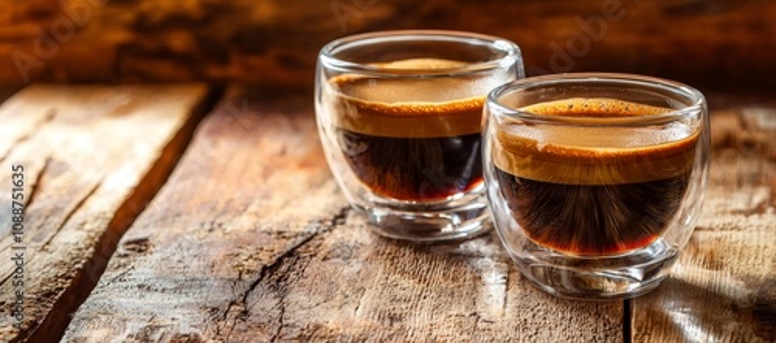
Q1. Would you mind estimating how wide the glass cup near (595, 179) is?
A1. approximately 2.6 inches

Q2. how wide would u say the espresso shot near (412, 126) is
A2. approximately 2.7 inches

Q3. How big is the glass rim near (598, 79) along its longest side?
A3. approximately 2.6 inches

